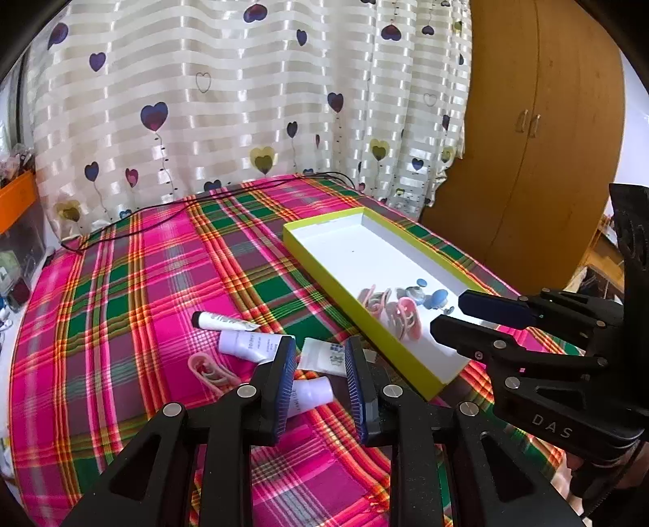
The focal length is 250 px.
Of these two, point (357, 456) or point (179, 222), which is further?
point (179, 222)

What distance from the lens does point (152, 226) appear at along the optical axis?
384 millimetres

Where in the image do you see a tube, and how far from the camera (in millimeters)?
(310,397), 174 millimeters

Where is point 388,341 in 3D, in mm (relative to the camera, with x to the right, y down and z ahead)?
(59, 56, 216)

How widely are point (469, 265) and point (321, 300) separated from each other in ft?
0.841

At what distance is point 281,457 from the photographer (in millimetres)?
153

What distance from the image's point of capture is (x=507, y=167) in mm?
726

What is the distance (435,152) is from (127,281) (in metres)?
1.014

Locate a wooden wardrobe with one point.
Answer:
(547, 142)

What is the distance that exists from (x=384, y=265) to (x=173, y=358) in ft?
0.926

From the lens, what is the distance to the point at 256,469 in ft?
0.467

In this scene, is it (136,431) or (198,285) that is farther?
(198,285)

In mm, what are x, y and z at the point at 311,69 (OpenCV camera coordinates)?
(-31, -565, 497)

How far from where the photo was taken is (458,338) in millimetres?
122

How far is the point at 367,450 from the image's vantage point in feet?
0.524

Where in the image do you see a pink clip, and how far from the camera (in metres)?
(211, 369), 0.191 metres

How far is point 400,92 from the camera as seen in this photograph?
23.98 inches

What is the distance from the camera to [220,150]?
1.636 ft

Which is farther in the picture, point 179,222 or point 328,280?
point 179,222

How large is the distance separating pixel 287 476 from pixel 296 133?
701mm
